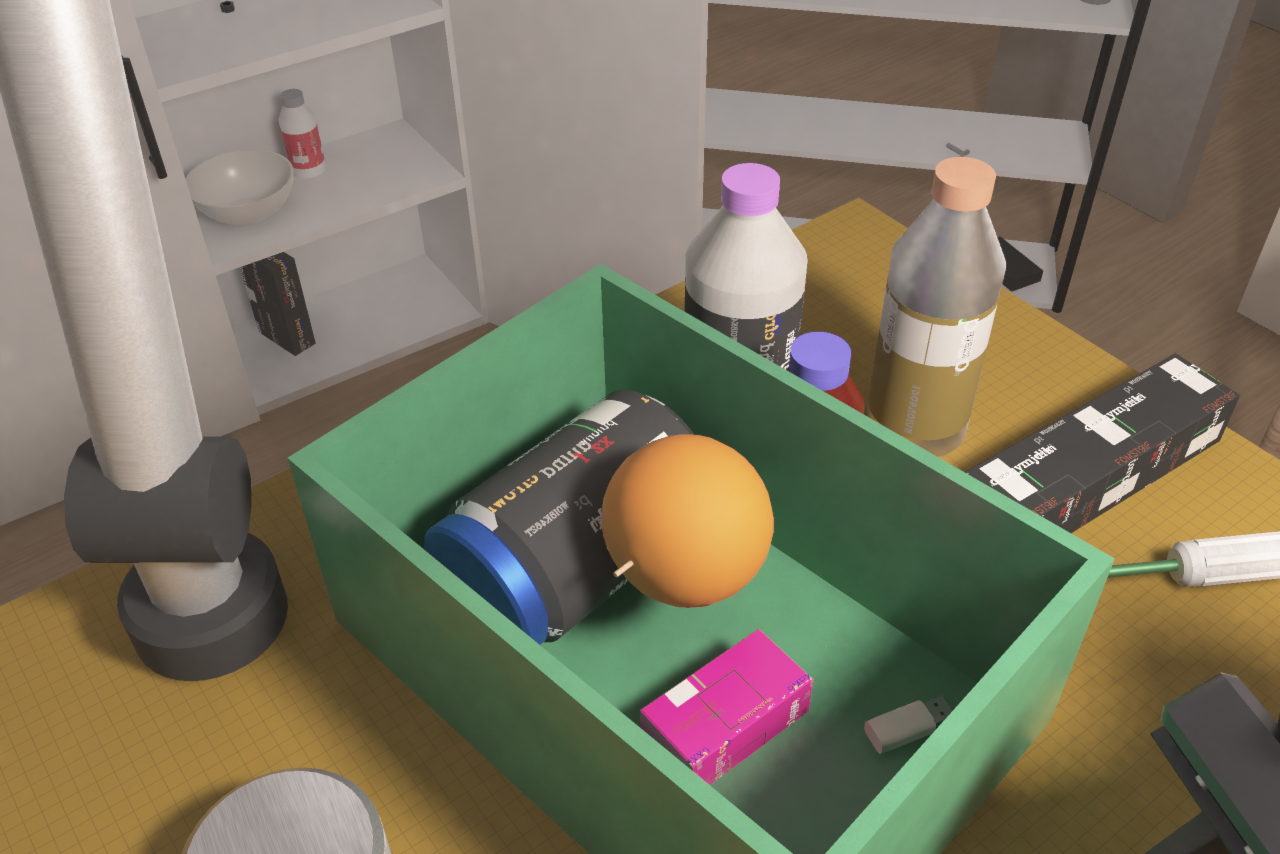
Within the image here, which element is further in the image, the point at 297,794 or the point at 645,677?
the point at 645,677

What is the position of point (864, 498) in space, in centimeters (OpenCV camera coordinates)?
(10.8, 3.4, 58.9)

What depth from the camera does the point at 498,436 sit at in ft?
2.135

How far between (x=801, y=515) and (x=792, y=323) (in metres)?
0.111

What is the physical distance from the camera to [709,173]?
2.227 m

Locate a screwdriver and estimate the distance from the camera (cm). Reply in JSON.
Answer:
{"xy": [1215, 561], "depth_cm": 62.9}

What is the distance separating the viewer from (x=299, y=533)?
2.233 ft

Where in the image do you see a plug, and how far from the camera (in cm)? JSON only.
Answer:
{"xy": [906, 724], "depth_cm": 57.3}

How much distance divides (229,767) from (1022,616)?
1.225 feet

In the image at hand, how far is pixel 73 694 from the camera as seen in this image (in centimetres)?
60.6

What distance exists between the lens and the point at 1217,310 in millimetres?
1925

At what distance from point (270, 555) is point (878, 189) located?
1.742 metres

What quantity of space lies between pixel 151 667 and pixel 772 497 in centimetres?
32.4

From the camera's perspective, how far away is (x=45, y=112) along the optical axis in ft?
1.513

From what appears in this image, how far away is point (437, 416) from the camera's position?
605 millimetres

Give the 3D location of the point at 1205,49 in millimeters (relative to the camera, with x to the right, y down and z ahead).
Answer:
(873, -583, 1894)

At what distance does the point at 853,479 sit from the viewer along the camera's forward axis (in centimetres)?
58.7

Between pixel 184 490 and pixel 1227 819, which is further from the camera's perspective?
pixel 184 490

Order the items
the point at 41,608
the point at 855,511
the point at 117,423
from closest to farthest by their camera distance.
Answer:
the point at 117,423 → the point at 855,511 → the point at 41,608
